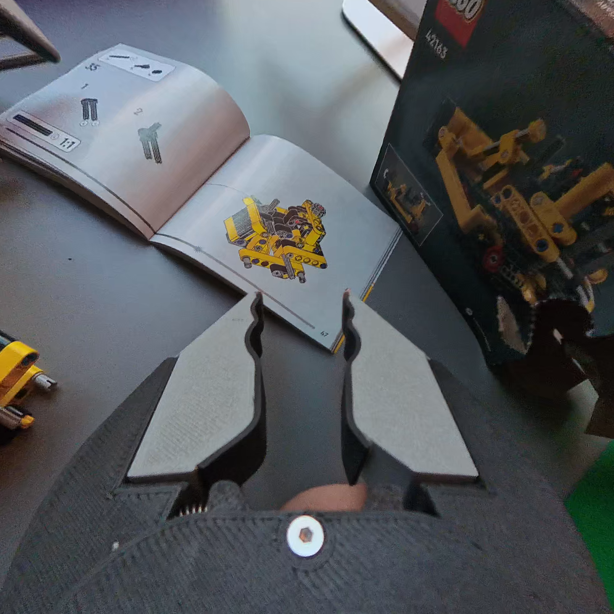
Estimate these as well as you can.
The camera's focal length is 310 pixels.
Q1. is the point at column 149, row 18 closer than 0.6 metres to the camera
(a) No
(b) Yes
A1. (b)

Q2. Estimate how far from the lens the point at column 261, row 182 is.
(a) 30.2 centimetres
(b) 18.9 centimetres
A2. (b)

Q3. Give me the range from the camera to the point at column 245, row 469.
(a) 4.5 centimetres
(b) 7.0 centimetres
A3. (b)

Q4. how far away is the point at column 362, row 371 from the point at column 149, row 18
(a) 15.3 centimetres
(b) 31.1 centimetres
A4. (b)

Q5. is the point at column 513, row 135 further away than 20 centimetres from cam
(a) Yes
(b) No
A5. (b)

